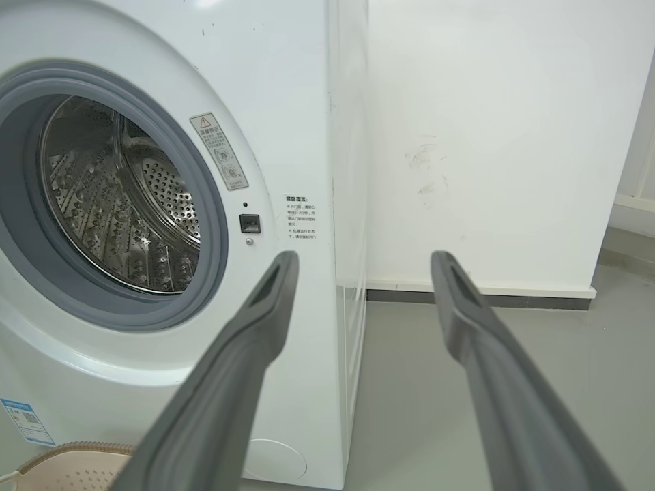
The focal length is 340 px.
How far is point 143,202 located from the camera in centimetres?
82.8

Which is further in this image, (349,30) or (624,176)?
(624,176)

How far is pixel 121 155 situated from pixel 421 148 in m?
0.722

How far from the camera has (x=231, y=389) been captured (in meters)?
0.069

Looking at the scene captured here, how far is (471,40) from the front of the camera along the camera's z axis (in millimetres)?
758

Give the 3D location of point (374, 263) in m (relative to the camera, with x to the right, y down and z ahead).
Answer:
(0.147, 0.055, 1.046)

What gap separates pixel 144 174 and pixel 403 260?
72.3 cm

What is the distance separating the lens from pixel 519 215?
0.897 meters

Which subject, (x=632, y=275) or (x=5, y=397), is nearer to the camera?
(x=5, y=397)

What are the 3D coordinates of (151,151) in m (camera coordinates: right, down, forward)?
(-0.397, -0.214, 0.799)

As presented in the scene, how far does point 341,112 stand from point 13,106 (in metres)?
0.368

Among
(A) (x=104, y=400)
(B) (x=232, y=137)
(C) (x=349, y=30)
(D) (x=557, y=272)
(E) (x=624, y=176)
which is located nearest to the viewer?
(B) (x=232, y=137)

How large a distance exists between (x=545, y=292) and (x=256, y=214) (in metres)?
0.943

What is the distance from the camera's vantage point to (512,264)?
0.953m

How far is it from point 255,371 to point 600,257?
160.1cm

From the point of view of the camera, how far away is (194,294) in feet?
1.462

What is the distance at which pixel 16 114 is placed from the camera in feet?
1.356

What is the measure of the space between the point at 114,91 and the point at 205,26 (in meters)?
0.129

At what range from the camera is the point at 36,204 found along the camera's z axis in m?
0.524

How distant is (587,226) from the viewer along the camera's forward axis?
2.859 feet

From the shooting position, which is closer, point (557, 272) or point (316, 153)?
point (316, 153)

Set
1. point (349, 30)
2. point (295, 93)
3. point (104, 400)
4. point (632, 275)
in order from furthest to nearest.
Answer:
point (632, 275) → point (104, 400) → point (349, 30) → point (295, 93)

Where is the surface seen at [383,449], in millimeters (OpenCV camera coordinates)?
(107, 390, 636)
